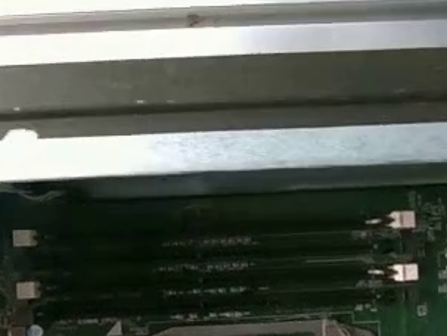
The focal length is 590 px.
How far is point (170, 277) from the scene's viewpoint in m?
0.237

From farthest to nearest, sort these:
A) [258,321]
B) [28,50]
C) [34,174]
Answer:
[28,50] → [258,321] → [34,174]

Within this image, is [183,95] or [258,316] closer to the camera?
[183,95]

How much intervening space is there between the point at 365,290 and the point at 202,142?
0.169m

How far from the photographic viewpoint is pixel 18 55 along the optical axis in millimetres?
268

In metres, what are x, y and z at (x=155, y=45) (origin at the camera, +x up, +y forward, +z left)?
(0.056, 0.277, 0.032)

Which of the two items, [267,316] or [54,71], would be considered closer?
[54,71]

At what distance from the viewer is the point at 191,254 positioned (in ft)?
0.783

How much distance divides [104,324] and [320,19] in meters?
0.170

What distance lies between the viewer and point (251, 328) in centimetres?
23.7

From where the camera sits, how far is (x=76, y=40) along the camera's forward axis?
273 mm

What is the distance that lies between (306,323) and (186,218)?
65mm

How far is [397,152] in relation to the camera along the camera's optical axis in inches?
3.91

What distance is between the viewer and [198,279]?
238 mm

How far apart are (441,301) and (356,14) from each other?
0.445ft

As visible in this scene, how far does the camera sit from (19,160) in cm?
9.2

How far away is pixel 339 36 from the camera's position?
285 millimetres

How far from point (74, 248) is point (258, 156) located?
0.156m

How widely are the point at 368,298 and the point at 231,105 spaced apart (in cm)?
17.0

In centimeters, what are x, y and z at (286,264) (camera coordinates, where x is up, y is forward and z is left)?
(-4.0, 24.2, -2.6)

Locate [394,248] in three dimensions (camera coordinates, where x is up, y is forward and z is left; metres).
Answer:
(-0.032, 0.238, -0.067)

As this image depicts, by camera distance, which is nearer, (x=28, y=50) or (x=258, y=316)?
(x=258, y=316)

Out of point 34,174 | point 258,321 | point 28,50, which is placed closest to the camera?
point 34,174
